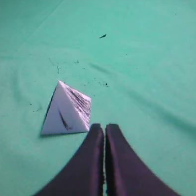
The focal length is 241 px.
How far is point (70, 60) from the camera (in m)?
0.41
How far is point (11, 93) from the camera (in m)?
0.36
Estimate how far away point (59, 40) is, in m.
0.47
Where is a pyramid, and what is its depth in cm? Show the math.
Pixel: (67, 109)
Endpoints: (48, 107), (90, 120)
Apparent span = √((90 − 48)² + (120 − 107)²) = 44 px
Physical span ≈ 5.4 cm
Depth = focal length × physical span ÷ apparent span = 241 × 5.4 ÷ 44 = 29.6 cm
